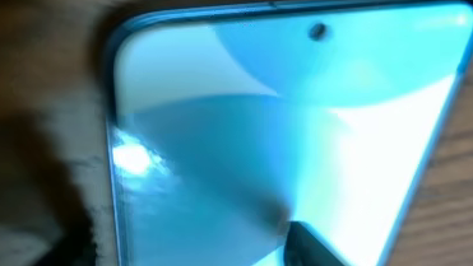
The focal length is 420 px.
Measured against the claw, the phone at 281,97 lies right.
